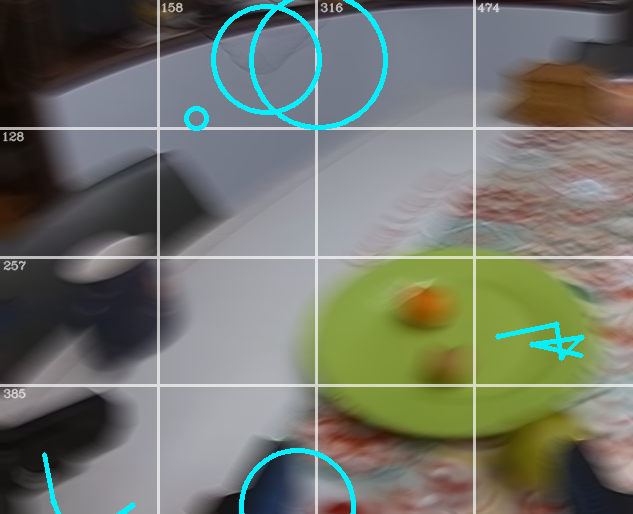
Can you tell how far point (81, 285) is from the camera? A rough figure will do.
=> around 391 millimetres
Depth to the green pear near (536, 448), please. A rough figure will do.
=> around 222 millimetres
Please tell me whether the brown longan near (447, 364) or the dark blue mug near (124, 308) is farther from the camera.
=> the dark blue mug
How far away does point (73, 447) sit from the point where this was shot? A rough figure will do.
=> around 127 millimetres
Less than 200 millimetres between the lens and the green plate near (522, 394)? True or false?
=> false
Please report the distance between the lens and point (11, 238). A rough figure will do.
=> around 515 millimetres
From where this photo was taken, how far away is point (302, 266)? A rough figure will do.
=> around 512 millimetres
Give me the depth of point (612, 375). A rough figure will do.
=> around 299 millimetres
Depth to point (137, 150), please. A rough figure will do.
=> around 1092 millimetres
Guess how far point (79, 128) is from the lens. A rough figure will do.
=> around 951 millimetres
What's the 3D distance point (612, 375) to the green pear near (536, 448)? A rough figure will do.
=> around 127 millimetres
